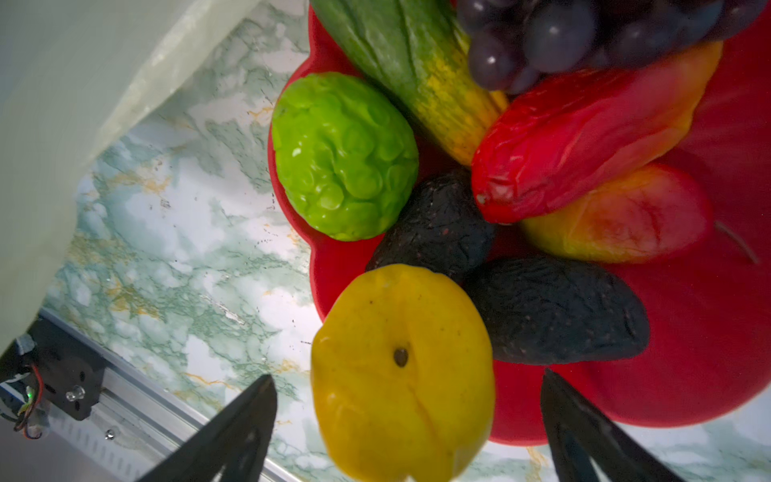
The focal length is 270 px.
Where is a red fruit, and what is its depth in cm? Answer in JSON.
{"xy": [584, 138], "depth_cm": 8.7}
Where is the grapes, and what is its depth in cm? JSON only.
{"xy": [584, 33], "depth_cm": 7.0}
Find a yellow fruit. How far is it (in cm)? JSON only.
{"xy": [402, 367], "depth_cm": 9.0}
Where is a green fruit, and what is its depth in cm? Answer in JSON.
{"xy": [342, 154], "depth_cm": 9.7}
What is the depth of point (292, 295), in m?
0.209
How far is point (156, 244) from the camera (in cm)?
22.7
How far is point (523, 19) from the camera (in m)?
0.079
